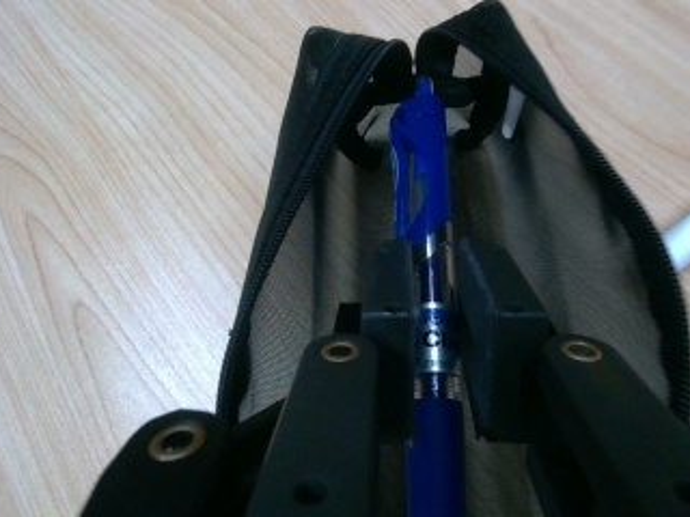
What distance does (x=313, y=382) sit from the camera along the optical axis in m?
0.066

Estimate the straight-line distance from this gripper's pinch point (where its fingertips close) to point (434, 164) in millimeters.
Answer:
32

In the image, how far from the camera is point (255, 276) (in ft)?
0.334

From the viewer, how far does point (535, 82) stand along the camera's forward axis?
0.351 ft

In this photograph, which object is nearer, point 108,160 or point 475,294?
point 475,294

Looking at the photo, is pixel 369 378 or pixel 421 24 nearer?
pixel 369 378

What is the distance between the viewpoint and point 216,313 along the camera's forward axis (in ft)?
0.586

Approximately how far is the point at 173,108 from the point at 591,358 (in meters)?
0.205

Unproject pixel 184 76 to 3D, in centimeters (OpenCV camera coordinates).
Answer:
(-7.3, -8.4, 22.3)

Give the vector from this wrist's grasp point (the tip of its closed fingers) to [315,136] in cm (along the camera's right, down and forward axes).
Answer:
(-2.6, -3.5, 0.2)

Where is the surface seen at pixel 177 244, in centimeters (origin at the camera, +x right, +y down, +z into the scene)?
(-6.5, -0.6, 19.2)

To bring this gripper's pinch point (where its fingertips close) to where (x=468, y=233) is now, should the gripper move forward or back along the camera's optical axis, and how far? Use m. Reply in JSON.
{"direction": "forward", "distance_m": 0.060}

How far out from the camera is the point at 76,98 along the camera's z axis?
229mm

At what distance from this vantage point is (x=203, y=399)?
6.63 inches

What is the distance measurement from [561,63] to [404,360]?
173 millimetres

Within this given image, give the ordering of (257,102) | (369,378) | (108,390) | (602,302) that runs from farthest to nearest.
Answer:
(257,102) → (108,390) → (602,302) → (369,378)

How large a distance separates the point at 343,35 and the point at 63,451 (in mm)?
167

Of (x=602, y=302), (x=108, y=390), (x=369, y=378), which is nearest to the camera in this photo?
(x=369, y=378)

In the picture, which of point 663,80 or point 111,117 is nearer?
point 663,80

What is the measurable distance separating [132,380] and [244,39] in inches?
6.20

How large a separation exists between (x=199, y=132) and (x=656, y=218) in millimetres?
188

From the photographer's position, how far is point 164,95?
220 mm

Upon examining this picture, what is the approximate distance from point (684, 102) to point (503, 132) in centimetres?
8.1

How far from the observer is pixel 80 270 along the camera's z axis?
195 millimetres

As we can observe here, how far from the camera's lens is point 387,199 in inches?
7.19

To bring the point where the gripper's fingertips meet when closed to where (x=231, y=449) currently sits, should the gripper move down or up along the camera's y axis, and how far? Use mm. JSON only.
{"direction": "down", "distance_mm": 18}

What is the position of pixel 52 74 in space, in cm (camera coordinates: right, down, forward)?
(-13.9, -8.8, 23.7)
